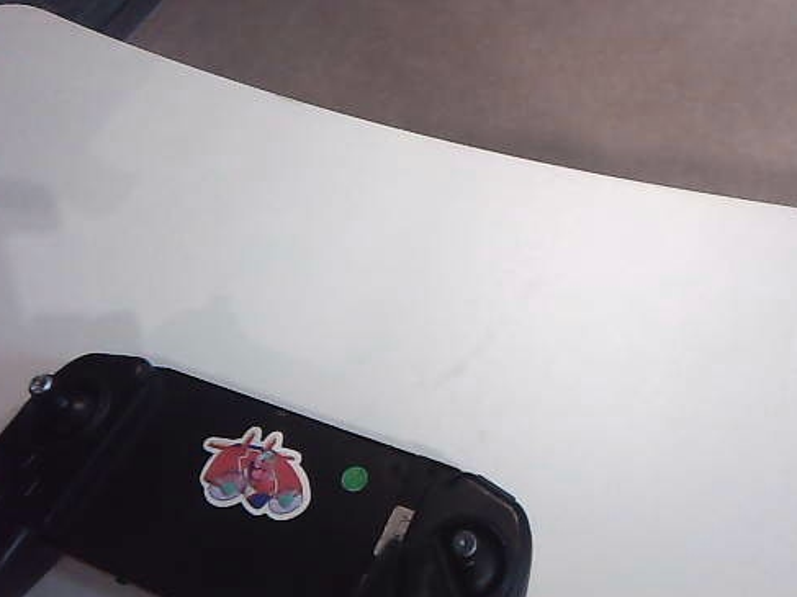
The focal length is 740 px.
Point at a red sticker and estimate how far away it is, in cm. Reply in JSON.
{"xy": [256, 475], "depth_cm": 27.8}
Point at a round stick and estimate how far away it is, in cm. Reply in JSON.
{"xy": [463, 548], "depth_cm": 24.3}
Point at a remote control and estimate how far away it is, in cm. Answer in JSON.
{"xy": [231, 524], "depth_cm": 26.7}
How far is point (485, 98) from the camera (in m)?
1.362
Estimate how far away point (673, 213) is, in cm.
36.2
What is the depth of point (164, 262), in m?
0.370
